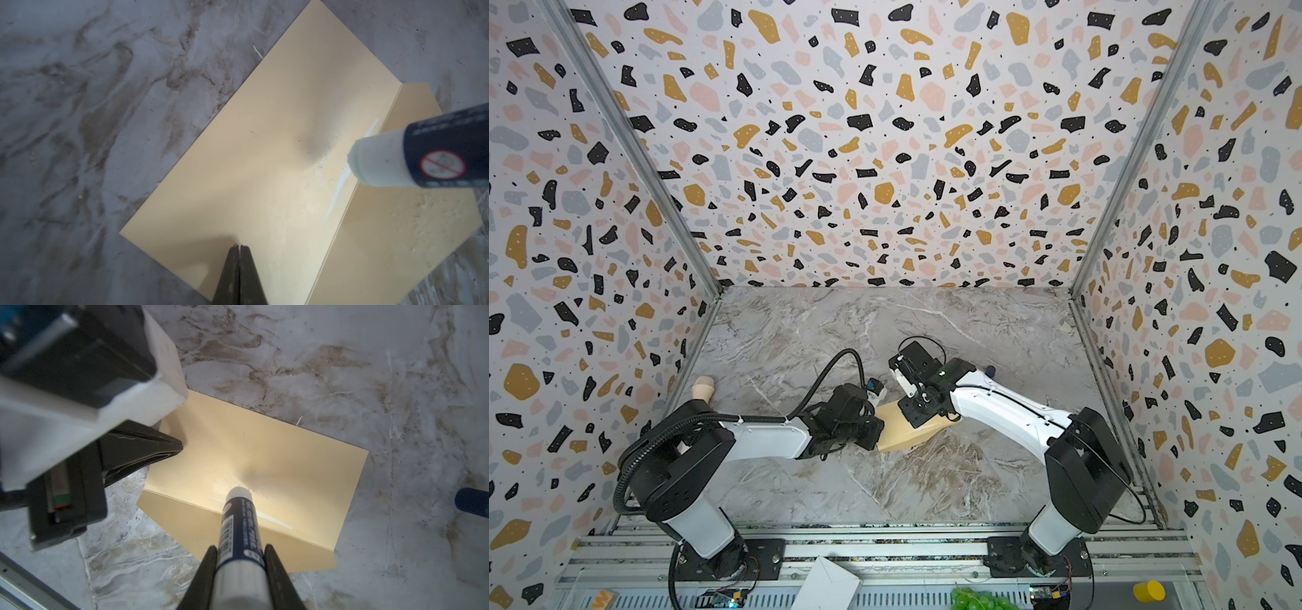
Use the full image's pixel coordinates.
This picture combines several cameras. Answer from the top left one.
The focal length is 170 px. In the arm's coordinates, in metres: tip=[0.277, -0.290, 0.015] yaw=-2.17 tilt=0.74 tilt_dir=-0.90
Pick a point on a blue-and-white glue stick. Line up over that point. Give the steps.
Blue-and-white glue stick: at (423, 158)
Where the gripper would land: (237, 257)
Error right in the picture ≈ 0.049 m
Error up in the picture ≈ 0.042 m
Picture right, in the arm's axes = (cos(yaw), sin(yaw)) = (cos(-2.17), sin(-2.17)) = (-0.564, -0.826)
Picture up, in the arm's axes = (-sin(yaw), cos(yaw)) = (0.826, -0.564)
Move = error right * picture right + error up * picture up = 0.049 * (-0.564, -0.826) + 0.042 * (0.826, -0.564) = (0.007, -0.064) m
Target = tip + move = (0.277, -0.290) + (0.007, -0.064) = (0.284, -0.354) m
Distance to move = sqrt(0.007^2 + (-0.064)^2) = 0.064 m
Already lined up (within 0.02 m)? 0.064 >= 0.02, so no
